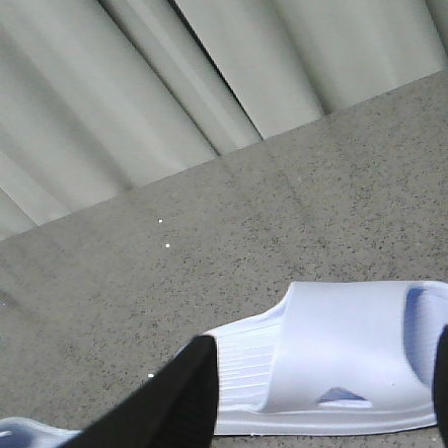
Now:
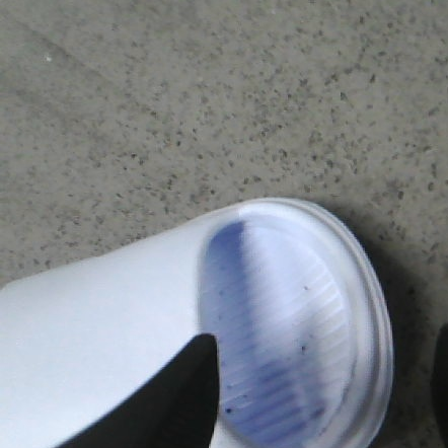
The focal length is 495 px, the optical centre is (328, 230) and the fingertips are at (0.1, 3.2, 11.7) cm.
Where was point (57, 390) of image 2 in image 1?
[328, 325]
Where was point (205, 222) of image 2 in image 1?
[405, 282]
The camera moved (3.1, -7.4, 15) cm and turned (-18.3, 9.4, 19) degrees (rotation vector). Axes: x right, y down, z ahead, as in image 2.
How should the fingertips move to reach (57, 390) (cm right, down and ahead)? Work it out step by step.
In image 1: (328, 325)
Lens distortion: small
With the camera's turn undone = (328, 325) rotated by (18.3, -9.4, -19) degrees = (252, 176)
Shift in y = 176 - 390 = -214 px
Pixels from centre = 176 - 230 = -54 px
Depth = (focal length × move down - pixels from centre × move ahead) / shift = (495 × (-7.4) - (-54) × 15) / (-214) = (-3663 - (-810)) / (-214) = -2853 / (-214) = 13.3 cm
Right of the camera = (x - centre x) × depth / focal length = (57 - 328) × 13.3 / 495 = -7.3 cm
Down from the camera = (y - centre y) × depth / focal length = (390 - 230) × 13.3 / 495 = 4.3 cm
From the fingertips = (right, down, depth) - fingertips = (-7.3, 4.3, 13.3) - (0.1, 3.2, 11.7) = (-7.4, 1.1, 1.6) cm
Is that point where the fingertips would close? no
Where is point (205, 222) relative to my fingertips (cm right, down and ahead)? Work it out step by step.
In image 1: (405, 282)
Lens distortion: small
With the camera's turn undone = (405, 282) rotated by (18.3, -9.4, -19) degrees = (311, 110)
Shift in y = 110 - 222 = -112 px
Pixels from centre = 110 - 230 = -120 px
Depth = (focal length × move down - pixels from centre × move ahead) / shift = (495 × (-7.4) - (-120) × 15) / (-112) = (-3663 - (-1800)) / (-112) = -1863 / (-112) = 16.6 cm
Right of the camera = (x - centre x) × depth / focal length = (205 - 328) × 16.6 / 495 = -4.1 cm
Down from the camera = (y - centre y) × depth / focal length = (222 - 230) × 16.6 / 495 = -0.3 cm
From the fingertips = (right, down, depth) - fingertips = (-4.1, -0.3, 16.6) - (0.1, 3.2, 11.7) = (-4.2, -3.5, 4.9) cm
Is that point where the fingertips would close? no
